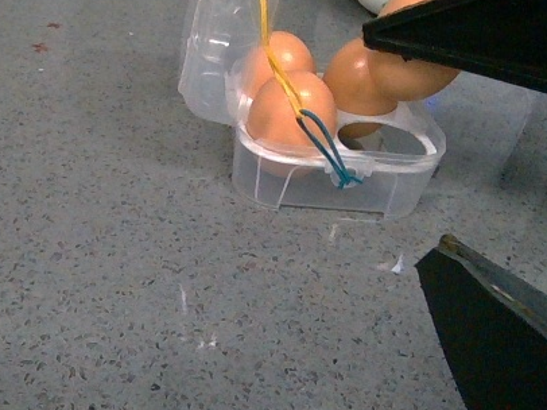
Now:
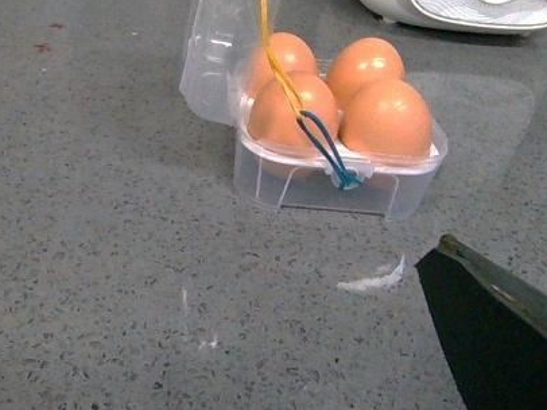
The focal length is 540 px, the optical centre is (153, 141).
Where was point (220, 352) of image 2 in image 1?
[218, 353]
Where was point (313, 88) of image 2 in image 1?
[311, 87]
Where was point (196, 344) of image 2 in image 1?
[193, 345]
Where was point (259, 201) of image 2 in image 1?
[258, 201]
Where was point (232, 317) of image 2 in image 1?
[230, 318]
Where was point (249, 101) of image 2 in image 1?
[248, 101]
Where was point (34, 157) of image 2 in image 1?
[31, 157]
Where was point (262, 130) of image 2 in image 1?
[261, 129]
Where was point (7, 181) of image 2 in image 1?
[4, 181]
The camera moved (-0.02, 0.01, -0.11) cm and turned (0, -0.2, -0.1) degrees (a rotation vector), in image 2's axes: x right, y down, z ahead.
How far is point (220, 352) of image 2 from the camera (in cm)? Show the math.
Same point in image 1: (218, 353)
Lens distortion: small
With the camera's turn undone = (218, 353) rotated by (0, 0.2, 0.1) degrees = (220, 353)
Disparity in y = 353 − 352 = 1 px, too small to triangulate
Depth by eye ≈ 19.5 cm
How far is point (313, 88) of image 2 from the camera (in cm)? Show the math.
Same point in image 1: (311, 87)
Lens distortion: small
With the camera's turn undone = (311, 87) rotated by (0, 0.2, 0.1) degrees = (313, 87)
Disparity in y = 87 − 88 = -1 px, too small to triangulate
Depth by eye ≈ 25.2 cm
